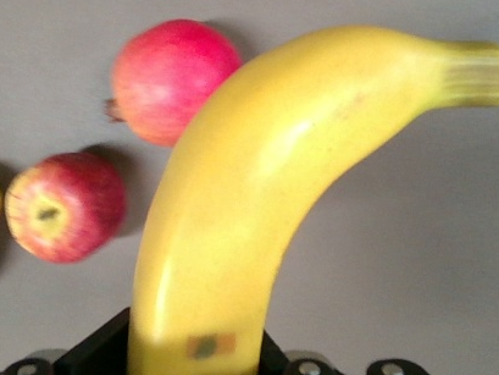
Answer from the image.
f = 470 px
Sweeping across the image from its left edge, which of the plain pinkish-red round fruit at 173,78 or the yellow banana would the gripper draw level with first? the plain pinkish-red round fruit
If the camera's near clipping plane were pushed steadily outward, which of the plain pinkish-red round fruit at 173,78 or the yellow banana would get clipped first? the yellow banana
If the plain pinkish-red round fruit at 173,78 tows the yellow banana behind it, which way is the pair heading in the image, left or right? left
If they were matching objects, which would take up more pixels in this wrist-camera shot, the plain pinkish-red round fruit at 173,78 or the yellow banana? the yellow banana
